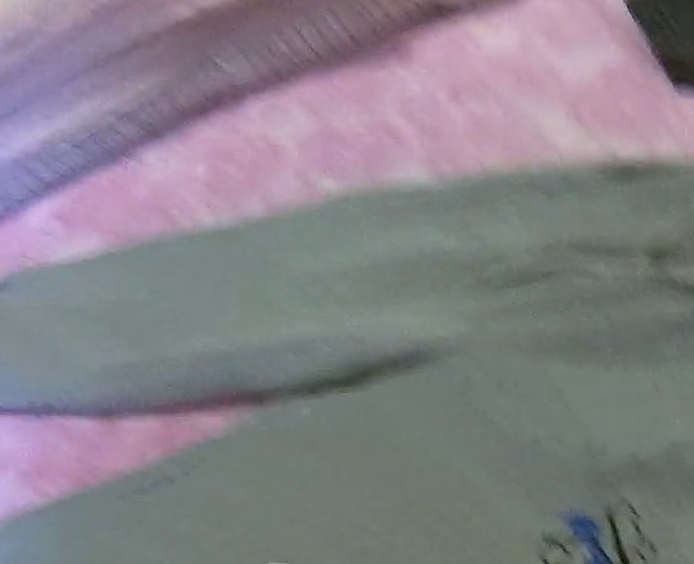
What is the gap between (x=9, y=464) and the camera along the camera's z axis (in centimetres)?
54.9

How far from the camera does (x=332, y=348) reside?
1.520 ft

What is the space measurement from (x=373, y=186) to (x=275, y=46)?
0.296 meters

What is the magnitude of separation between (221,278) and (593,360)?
0.329 meters

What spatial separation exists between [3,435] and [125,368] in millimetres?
152

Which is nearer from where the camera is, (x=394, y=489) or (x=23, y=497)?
(x=394, y=489)

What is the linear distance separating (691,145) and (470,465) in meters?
0.372

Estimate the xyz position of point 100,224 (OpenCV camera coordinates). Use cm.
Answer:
(-28.1, -7.3, 75.3)

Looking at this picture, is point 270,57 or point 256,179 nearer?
point 256,179

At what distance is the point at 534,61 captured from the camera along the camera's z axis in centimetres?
70.2

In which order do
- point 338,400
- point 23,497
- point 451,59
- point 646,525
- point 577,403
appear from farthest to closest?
point 451,59
point 23,497
point 338,400
point 577,403
point 646,525

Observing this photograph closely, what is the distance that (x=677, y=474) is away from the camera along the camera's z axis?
0.340 meters

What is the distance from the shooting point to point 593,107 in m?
0.627

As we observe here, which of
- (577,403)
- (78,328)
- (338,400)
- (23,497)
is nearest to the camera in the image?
(577,403)

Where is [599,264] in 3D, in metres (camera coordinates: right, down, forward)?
(0.180, -0.016, 0.473)

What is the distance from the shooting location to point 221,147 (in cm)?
77.0

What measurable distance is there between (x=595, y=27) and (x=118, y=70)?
1.844 feet

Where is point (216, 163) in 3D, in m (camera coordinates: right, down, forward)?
(-0.146, -0.134, 0.749)

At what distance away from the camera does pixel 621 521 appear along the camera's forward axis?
1.112 feet

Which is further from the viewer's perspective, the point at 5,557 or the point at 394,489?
the point at 5,557

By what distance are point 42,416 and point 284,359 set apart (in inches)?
10.01

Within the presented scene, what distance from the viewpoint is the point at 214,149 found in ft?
2.529

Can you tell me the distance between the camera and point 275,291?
56.3 cm
